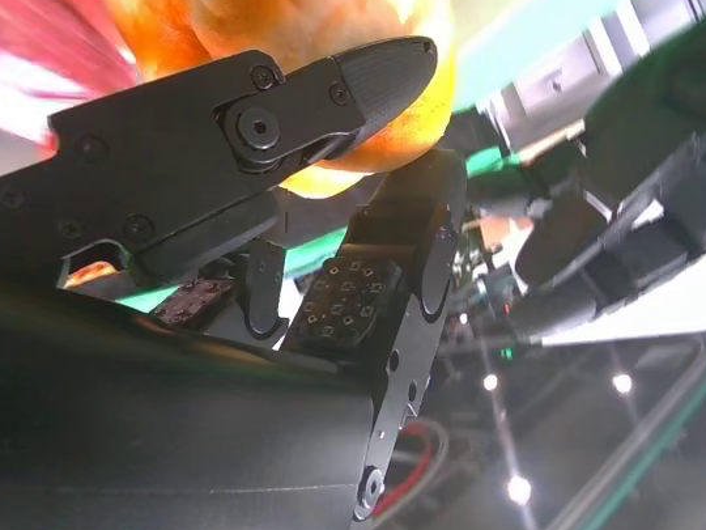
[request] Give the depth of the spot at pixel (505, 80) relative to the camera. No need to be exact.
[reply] 29 in or so.
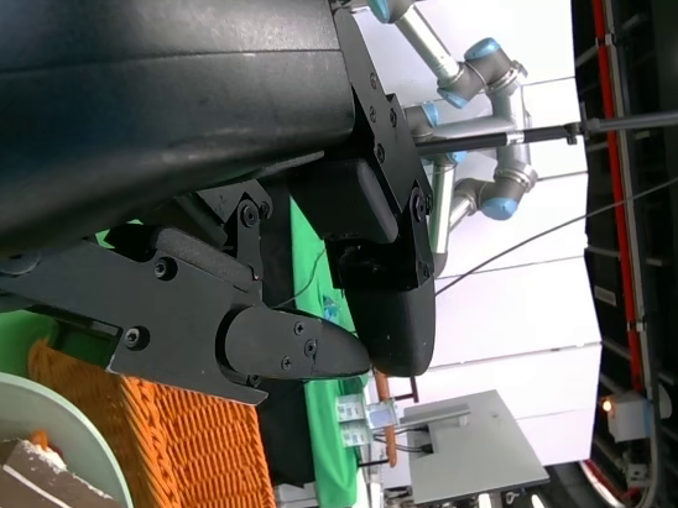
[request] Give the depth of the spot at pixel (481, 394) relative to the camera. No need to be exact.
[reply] 65 in or so.
